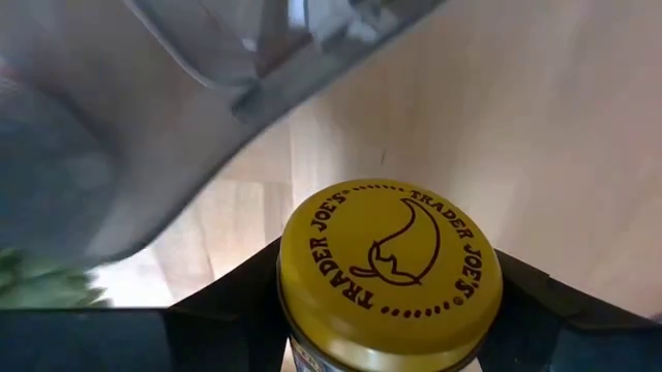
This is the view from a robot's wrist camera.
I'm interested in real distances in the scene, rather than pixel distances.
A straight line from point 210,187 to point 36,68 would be 8.0 cm long.
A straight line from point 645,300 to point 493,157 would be 11.1 cm long.
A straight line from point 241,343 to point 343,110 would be 9.1 cm long.
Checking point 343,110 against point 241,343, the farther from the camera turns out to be point 343,110.
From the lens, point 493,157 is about 12.9 cm away.
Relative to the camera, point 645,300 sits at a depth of 15.7 cm.
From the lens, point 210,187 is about 15.4 cm away.
